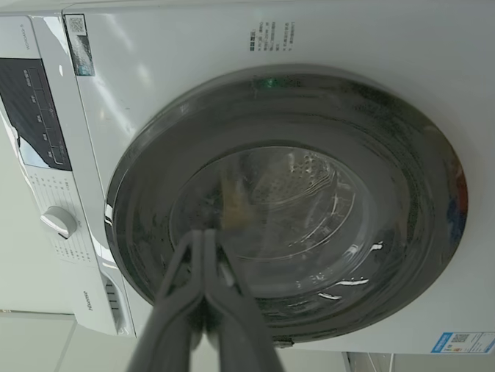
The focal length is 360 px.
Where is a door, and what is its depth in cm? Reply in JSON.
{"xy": [413, 181], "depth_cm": 43.2}
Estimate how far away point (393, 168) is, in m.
0.430
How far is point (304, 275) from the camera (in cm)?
63.5
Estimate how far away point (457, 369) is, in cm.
85.2
